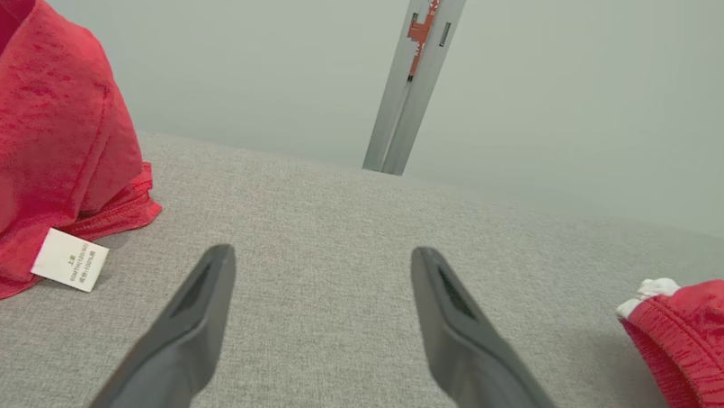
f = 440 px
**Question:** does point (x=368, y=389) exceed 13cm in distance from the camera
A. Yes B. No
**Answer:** A

